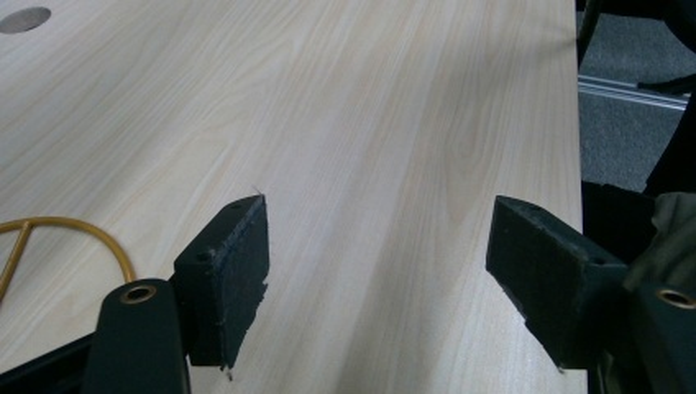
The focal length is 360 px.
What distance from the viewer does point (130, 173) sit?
0.782 feet

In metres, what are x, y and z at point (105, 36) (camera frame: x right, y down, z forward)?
(-0.228, -0.151, 0.332)

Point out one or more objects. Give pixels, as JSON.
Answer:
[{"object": "hanger", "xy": [81, 224]}]

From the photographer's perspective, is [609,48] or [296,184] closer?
[296,184]

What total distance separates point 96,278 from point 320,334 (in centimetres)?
13.0

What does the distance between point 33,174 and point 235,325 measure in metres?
0.254

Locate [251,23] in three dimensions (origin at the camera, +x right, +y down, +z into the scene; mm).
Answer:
(-91, -164, 335)

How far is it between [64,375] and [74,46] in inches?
14.72

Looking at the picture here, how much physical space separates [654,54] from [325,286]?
1.770 metres

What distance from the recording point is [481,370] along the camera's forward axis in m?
0.163

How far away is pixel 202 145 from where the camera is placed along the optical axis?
9.83 inches

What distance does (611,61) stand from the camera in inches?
53.19

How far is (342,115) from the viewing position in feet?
0.856

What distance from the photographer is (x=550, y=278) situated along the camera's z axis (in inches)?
3.08

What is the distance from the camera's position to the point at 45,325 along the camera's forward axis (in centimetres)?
18.3

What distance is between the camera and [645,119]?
117.8 centimetres

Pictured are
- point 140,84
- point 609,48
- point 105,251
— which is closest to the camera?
point 105,251

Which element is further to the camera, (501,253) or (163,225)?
(163,225)
